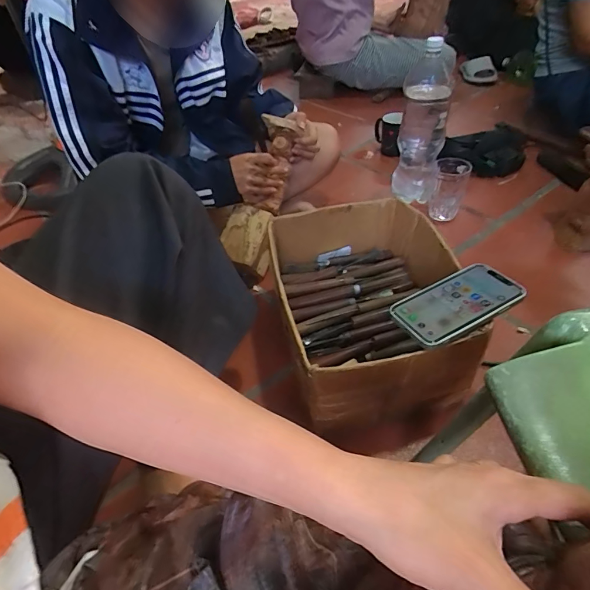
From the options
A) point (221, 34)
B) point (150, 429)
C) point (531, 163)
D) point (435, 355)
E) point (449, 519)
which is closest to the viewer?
point (449, 519)

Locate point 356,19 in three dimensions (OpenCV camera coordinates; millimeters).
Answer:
(231, -1037, 1474)

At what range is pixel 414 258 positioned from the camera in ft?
2.233

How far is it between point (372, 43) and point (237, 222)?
1126 millimetres

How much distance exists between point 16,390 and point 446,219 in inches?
33.67

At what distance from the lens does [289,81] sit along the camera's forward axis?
1.811m

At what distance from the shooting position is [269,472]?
20.4 centimetres

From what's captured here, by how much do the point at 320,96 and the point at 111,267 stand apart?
1518 millimetres

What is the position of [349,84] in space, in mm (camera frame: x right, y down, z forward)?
(220, -844, 1571)

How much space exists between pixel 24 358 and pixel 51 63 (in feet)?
2.088

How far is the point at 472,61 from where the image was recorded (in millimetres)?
1601

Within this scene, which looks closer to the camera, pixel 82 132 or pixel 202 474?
pixel 202 474

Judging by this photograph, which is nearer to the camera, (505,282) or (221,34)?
(505,282)

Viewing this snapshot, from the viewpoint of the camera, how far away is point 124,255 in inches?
13.66

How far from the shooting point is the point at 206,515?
284mm

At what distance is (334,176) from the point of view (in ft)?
3.441

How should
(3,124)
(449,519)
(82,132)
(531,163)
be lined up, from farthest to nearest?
1. (3,124)
2. (531,163)
3. (82,132)
4. (449,519)

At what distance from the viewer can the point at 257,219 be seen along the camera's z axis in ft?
2.377

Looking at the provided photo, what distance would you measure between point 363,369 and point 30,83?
1976 millimetres

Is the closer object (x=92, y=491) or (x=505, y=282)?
(x=92, y=491)

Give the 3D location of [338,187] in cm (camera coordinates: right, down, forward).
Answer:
(11.5, -28.4, 103.4)

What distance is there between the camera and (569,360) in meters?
0.281
